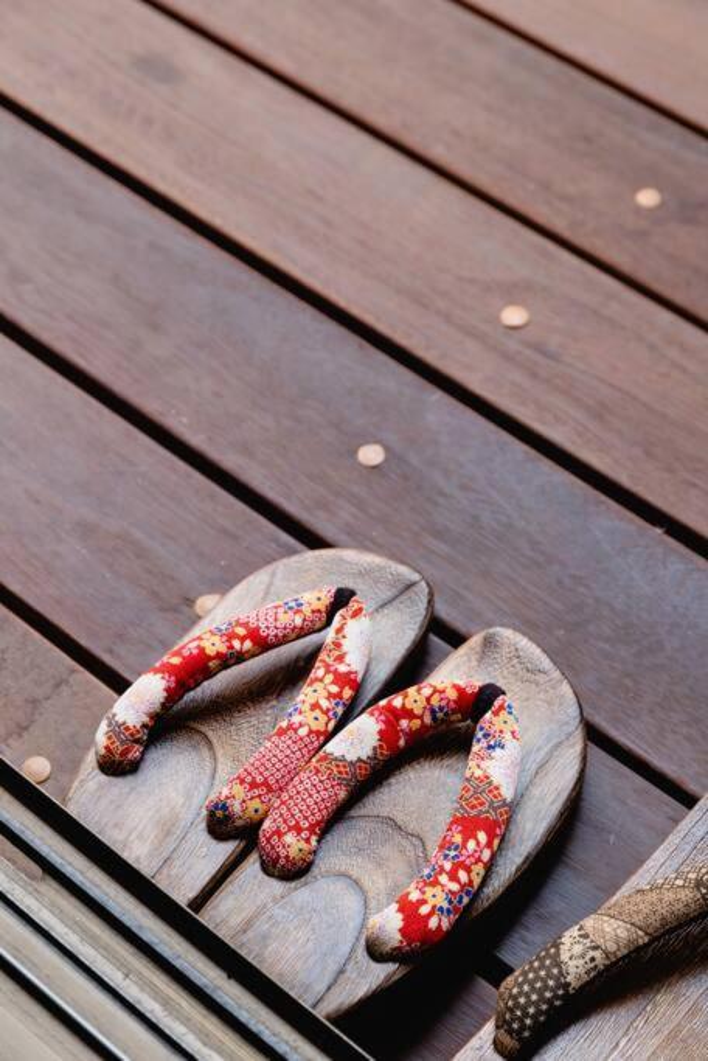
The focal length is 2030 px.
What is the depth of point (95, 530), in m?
0.959
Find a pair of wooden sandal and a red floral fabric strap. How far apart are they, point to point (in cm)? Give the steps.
Pair of wooden sandal: at (329, 774), depth ≈ 82.3 cm
Red floral fabric strap: at (460, 831), depth ≈ 80.5 cm
Difference across the image ≈ 5.6 cm
Depth difference = 82.3 - 80.5 = 1.8 cm
Distance = √(difference across the image² + depth difference²) = √(5.6² + 1.8²) = 5.9 cm
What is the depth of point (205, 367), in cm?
101.7
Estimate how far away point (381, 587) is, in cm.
89.2
